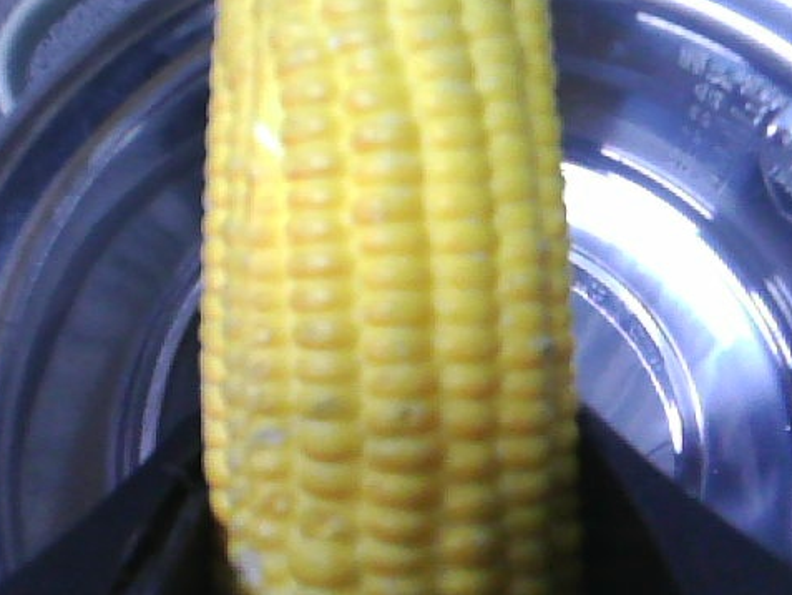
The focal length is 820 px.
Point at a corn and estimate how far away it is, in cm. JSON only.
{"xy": [389, 429], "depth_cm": 7.8}
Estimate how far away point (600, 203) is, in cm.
24.9
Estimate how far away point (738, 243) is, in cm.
22.5
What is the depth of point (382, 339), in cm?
7.8
